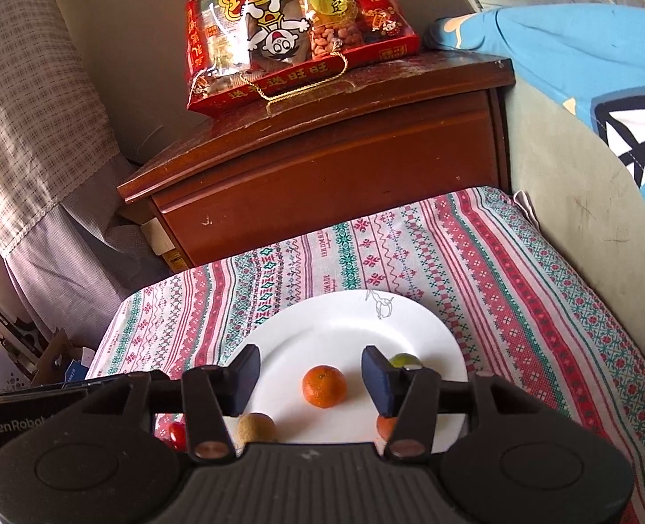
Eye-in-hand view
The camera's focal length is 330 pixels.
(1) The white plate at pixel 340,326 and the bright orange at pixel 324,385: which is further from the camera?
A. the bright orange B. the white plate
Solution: B.
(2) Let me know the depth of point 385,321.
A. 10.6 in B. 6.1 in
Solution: A.
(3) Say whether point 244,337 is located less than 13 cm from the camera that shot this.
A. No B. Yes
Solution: A.
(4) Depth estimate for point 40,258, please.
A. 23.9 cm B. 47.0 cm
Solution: B.
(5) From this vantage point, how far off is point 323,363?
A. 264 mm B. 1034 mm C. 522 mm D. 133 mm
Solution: A.
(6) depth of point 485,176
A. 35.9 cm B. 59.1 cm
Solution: A.
